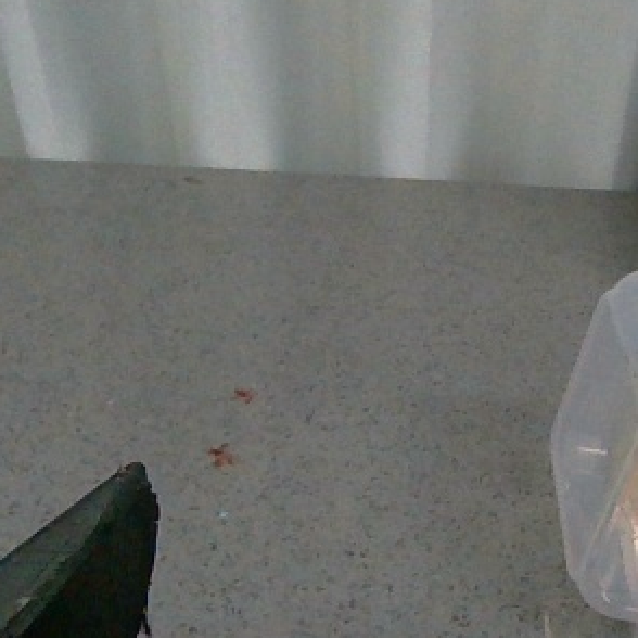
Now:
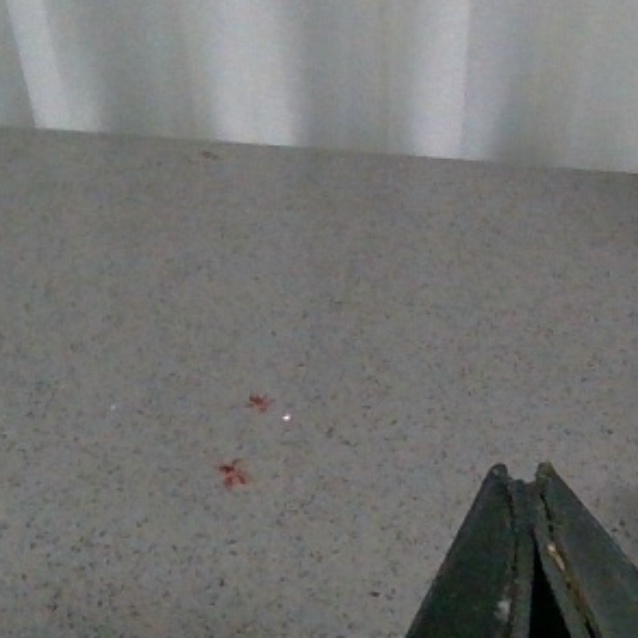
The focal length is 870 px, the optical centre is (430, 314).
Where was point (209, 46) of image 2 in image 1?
[190, 78]
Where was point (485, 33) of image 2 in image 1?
[445, 62]
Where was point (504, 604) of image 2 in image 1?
on the gripper
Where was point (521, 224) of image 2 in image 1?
[483, 236]
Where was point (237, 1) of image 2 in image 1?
[216, 36]
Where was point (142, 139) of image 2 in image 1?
[128, 166]
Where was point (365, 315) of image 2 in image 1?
[339, 318]
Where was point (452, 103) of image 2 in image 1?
[417, 126]
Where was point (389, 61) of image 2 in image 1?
[358, 89]
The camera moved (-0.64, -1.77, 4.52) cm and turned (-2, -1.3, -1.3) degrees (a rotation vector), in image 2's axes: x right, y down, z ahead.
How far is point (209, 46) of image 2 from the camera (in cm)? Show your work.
In image 1: (190, 78)
Lens distortion: small
Without the rotation = (190, 78) rotated by (2, 1.3, 1.3) degrees = (215, 41)
Parallax in x = 215 − 209 = 6 px, too small to triangulate
Depth ≈ 61.6 cm
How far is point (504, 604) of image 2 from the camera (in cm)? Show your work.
In image 1: it moves with the camera, so can't triangulate
Depth ≈ 7.4 cm
